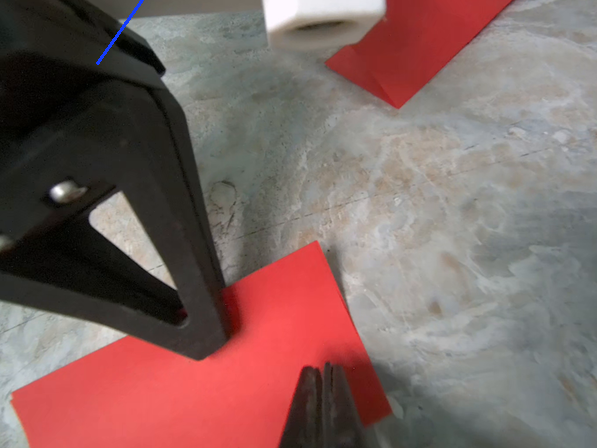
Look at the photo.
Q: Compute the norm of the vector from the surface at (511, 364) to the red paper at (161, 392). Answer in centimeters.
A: about 11.3 cm
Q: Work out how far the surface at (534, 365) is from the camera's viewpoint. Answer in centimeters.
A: about 8.4 cm
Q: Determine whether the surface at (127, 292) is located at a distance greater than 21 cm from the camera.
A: no
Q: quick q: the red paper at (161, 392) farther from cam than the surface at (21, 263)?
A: yes
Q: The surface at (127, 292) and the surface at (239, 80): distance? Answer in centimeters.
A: about 14.1 cm
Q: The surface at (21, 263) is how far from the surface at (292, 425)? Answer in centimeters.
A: about 8.1 cm
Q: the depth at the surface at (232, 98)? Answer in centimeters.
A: about 18.4 cm
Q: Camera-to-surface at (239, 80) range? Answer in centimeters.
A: about 19.1 cm
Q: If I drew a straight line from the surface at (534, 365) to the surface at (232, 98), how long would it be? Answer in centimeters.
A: about 18.6 cm
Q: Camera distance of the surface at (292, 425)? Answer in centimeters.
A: about 7.3 cm
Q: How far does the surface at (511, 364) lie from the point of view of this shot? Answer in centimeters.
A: about 8.5 cm
